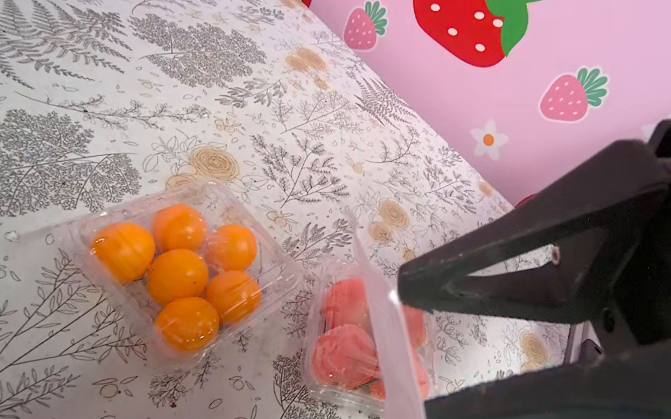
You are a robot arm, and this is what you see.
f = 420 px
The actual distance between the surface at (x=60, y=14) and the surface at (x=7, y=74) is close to 10 centimeters.
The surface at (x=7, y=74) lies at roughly 35 centimeters from the camera.
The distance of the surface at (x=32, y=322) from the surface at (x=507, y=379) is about 25 centimeters.
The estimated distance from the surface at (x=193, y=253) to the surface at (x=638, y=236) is 24 centimeters.
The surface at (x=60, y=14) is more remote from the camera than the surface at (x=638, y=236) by 32 centimeters.
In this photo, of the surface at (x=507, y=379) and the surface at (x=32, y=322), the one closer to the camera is the surface at (x=507, y=379).
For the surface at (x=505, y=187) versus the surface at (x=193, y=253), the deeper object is the surface at (x=505, y=187).
